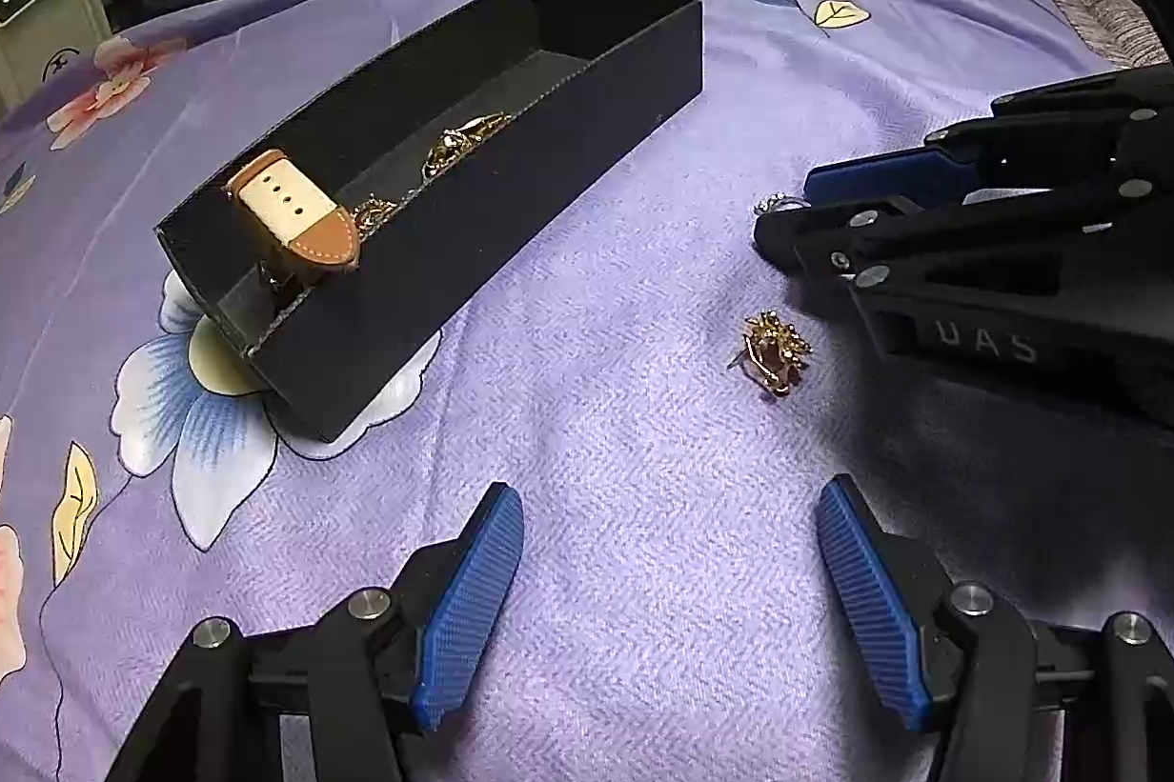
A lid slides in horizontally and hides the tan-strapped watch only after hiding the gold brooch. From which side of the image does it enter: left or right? right
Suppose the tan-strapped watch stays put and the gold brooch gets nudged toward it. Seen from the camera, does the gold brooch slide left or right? left
